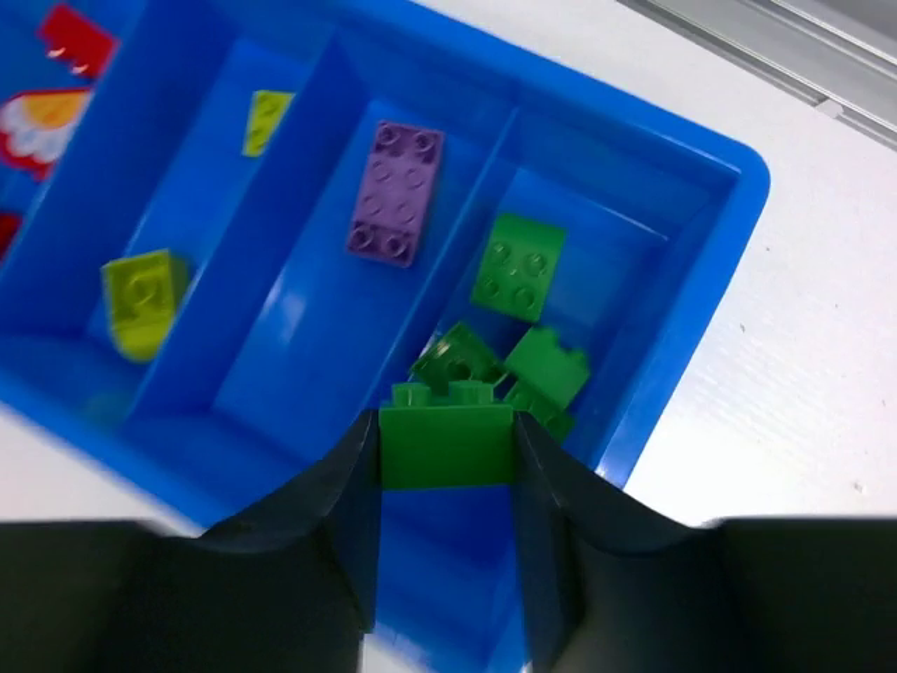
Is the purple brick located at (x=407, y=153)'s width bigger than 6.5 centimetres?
no

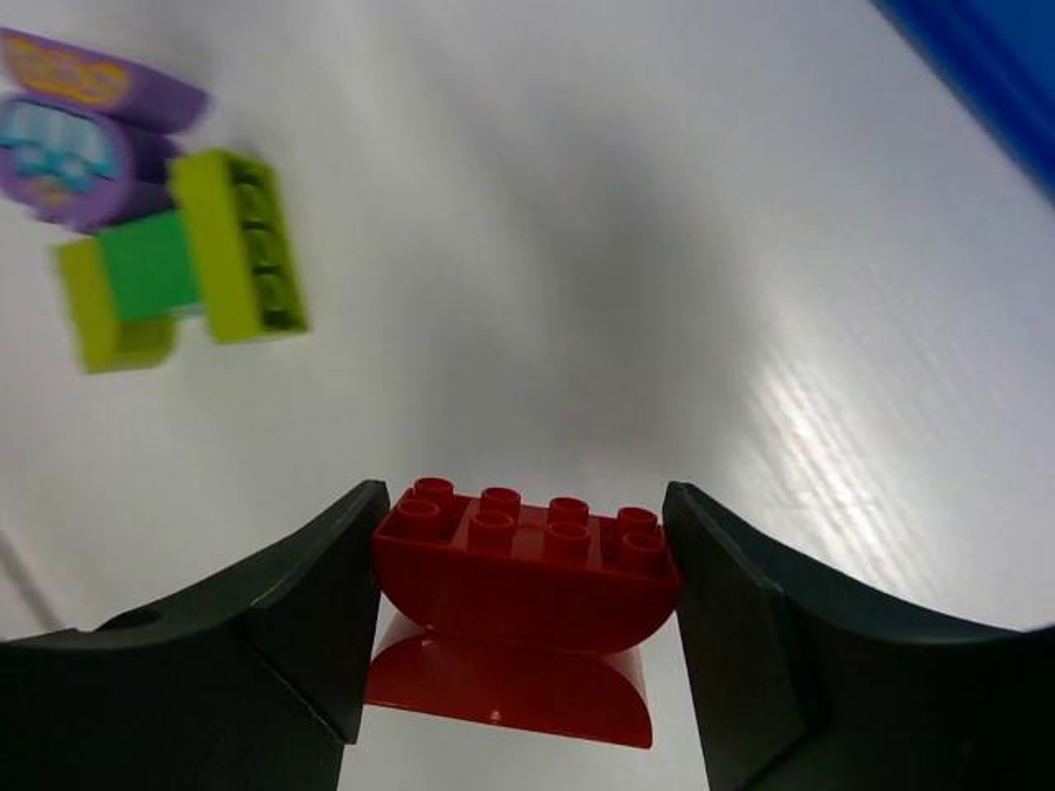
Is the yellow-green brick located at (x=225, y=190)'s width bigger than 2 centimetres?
yes

